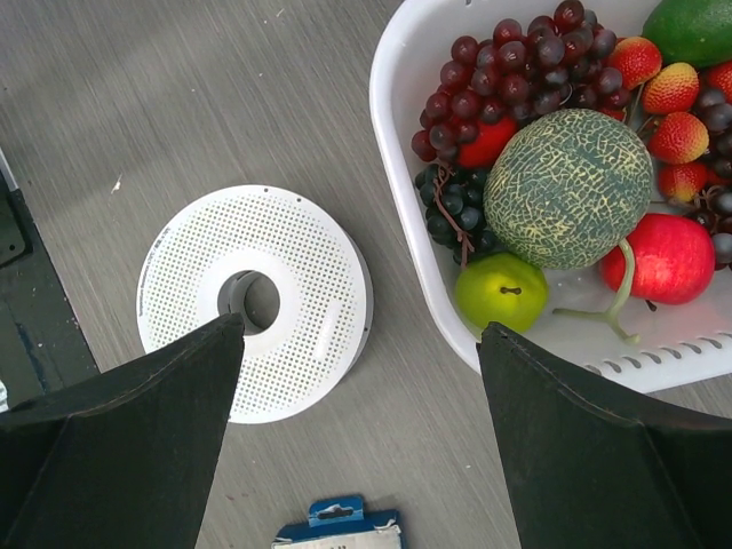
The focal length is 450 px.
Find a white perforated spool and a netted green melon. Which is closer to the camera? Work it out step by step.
White perforated spool: pixel (249, 228), depth ≈ 37.7 cm
Netted green melon: pixel (567, 188), depth ≈ 29.6 cm
Comparison: 29.6 < 37.7
Closer to the camera: netted green melon
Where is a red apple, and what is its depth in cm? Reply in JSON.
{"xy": [671, 246], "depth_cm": 33.0}
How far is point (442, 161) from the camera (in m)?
0.366
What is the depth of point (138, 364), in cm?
9.9
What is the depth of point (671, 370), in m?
0.259
